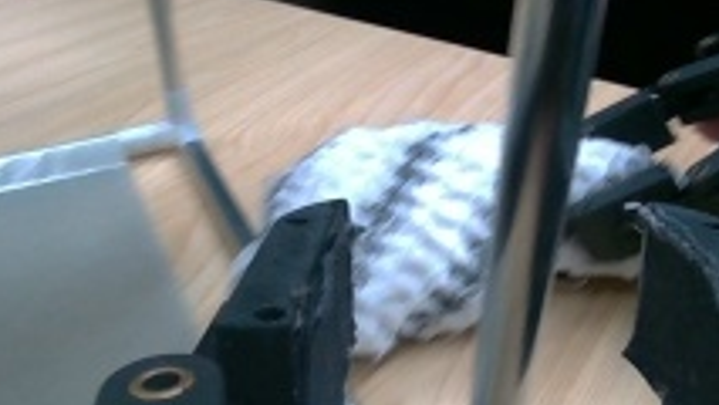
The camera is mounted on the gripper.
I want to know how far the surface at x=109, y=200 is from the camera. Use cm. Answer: 32.5 cm.
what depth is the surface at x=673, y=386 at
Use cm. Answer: 8.8 cm.
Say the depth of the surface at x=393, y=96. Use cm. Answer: 41.0 cm.
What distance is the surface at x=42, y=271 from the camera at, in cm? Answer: 28.5 cm.
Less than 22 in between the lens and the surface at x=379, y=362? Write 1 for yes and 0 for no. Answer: 1
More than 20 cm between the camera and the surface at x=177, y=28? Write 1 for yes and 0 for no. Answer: 1
